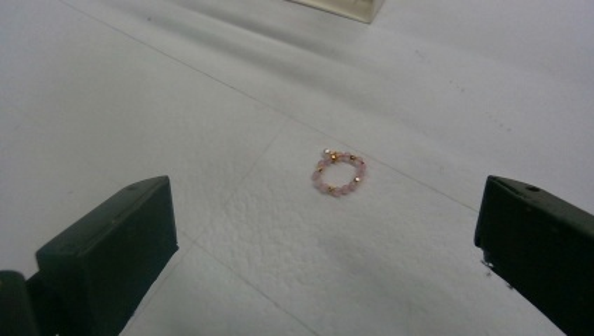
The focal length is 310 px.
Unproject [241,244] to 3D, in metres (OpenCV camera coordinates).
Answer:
(-0.029, 0.041, 0.161)

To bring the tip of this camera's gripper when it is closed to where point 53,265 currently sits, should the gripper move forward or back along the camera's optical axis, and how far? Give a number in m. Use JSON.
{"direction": "back", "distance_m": 0.058}

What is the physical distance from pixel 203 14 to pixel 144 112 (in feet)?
0.31

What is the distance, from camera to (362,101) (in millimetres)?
192

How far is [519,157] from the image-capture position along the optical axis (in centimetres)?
16.7

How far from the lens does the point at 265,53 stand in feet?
0.71

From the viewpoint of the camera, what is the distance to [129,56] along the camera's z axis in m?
0.23

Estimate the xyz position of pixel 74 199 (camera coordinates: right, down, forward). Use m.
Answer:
(-0.133, 0.019, 0.182)

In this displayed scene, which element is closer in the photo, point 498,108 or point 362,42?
point 498,108

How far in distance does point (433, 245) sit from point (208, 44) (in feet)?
0.66

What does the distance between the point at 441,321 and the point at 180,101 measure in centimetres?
19.7

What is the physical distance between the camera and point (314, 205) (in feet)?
0.54

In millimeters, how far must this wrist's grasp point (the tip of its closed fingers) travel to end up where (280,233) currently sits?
59

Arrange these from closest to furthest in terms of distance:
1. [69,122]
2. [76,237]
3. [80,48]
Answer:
1. [76,237]
2. [69,122]
3. [80,48]

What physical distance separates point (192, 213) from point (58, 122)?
126 millimetres

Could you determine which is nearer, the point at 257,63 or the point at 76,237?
the point at 76,237

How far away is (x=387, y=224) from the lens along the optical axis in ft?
0.52

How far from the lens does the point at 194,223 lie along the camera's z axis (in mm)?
168

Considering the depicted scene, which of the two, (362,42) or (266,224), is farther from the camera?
(362,42)

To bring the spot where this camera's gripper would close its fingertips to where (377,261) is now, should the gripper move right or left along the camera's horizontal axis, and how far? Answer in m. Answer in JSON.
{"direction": "right", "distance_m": 0.031}

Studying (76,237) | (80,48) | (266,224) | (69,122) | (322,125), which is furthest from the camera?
(80,48)

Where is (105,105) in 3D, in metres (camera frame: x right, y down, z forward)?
(-0.132, -0.043, 0.210)

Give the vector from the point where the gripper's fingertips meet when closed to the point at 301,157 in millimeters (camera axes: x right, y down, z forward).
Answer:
(-6, -12, 66)

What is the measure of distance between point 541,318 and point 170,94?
0.787 ft

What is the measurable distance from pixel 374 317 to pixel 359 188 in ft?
0.21

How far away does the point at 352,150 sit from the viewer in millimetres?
178

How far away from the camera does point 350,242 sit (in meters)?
0.16
